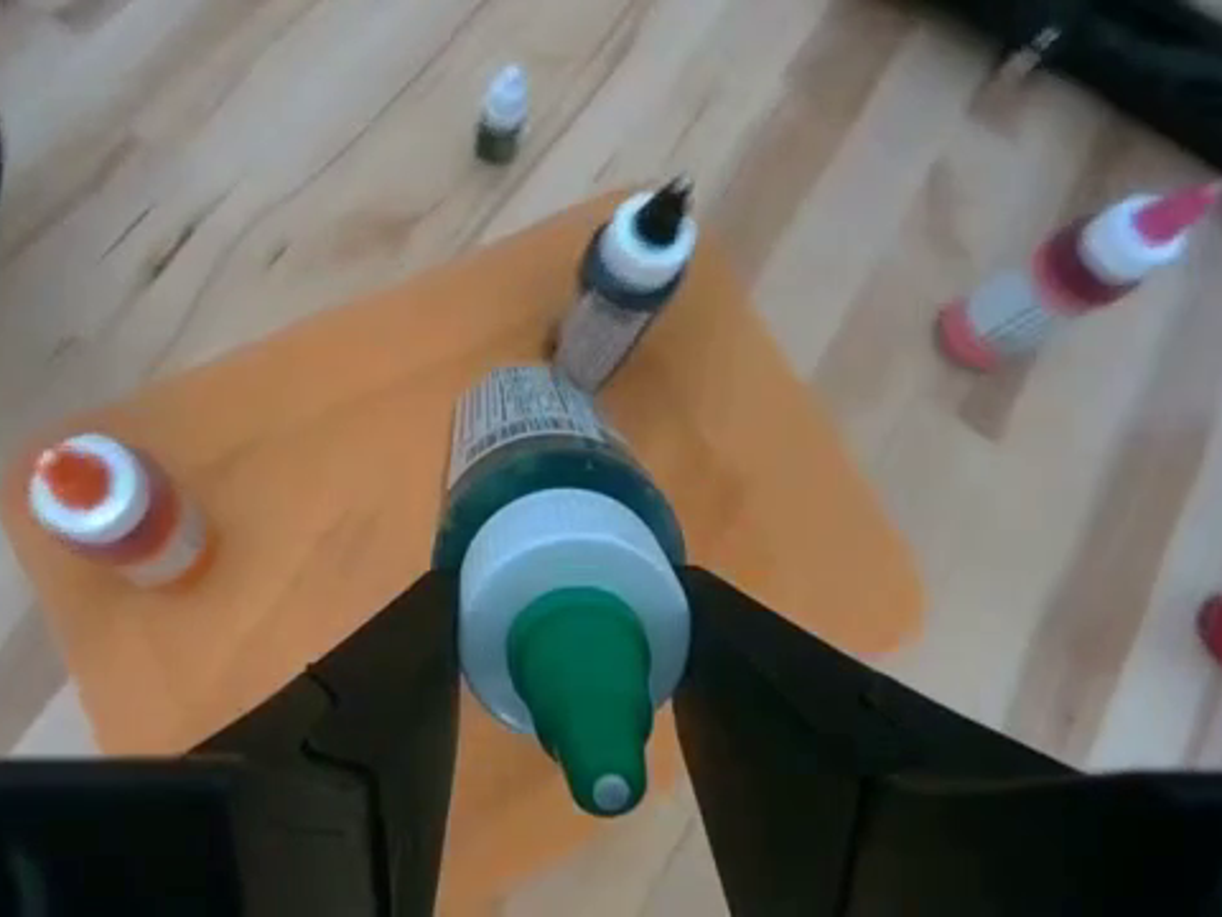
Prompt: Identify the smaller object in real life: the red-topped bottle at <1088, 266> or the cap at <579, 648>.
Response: the cap

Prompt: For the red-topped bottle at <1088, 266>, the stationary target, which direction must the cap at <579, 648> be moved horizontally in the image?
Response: right

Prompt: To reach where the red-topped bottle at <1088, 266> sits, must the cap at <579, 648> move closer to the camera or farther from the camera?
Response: farther

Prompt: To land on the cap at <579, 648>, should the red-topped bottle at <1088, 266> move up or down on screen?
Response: down

